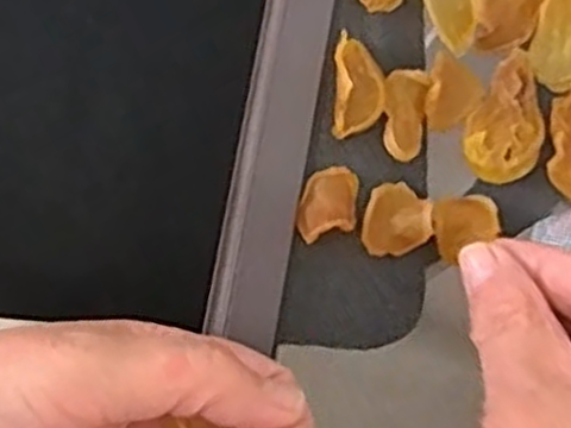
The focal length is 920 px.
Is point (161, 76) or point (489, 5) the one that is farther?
point (161, 76)

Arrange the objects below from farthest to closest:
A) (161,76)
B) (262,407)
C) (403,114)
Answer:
(161,76) → (403,114) → (262,407)

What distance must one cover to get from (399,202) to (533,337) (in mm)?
62

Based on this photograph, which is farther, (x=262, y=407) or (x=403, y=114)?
(x=403, y=114)

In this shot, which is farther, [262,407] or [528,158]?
[528,158]

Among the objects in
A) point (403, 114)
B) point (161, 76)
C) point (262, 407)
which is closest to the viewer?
point (262, 407)

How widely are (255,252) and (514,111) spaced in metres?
0.095

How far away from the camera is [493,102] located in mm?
308

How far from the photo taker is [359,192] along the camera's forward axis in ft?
0.989

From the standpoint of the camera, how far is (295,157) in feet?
0.981

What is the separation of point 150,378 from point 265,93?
4.88 inches

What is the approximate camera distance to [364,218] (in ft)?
0.972

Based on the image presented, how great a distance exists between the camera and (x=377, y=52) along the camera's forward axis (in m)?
0.312

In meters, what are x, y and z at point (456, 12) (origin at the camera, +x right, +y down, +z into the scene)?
(0.055, -0.067, 0.313)

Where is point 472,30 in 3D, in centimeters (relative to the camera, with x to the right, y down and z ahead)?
(6.0, -6.0, 31.1)

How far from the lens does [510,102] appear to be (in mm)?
308

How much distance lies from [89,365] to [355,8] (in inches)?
6.12

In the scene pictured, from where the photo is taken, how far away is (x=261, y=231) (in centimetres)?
29.4

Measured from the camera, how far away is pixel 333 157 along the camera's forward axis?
0.303 m

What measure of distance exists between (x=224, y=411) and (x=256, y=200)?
8.8 cm

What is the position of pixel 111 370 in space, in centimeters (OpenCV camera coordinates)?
(-4.2, 3.8, 21.9)

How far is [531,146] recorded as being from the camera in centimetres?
30.7

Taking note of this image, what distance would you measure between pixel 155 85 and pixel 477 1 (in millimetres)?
320
